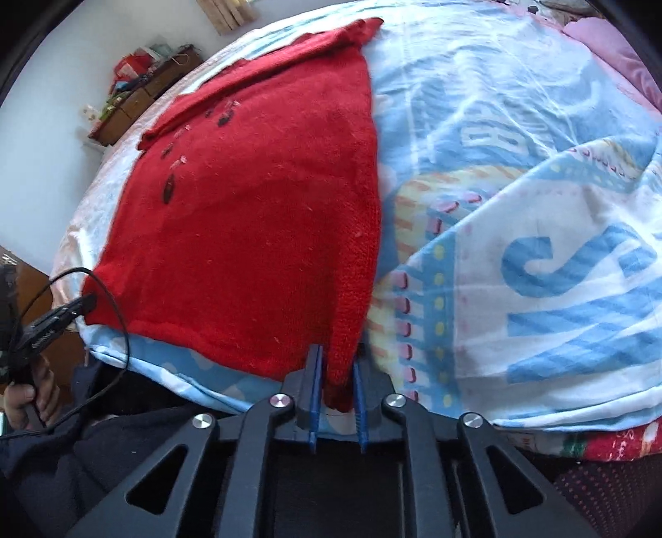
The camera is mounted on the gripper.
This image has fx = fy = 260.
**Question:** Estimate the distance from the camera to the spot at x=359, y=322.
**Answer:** roughly 10.7 centimeters

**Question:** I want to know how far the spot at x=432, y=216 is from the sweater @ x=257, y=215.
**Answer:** roughly 9.9 centimeters

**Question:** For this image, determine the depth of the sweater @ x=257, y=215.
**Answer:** roughly 14.5 centimeters

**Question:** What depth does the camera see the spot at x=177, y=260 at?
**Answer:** roughly 16.6 centimeters

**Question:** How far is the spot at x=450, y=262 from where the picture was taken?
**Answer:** roughly 10.6 centimeters

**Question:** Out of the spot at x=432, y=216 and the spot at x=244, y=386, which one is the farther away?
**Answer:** the spot at x=244, y=386

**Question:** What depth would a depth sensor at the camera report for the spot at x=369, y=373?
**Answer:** roughly 9.3 centimeters

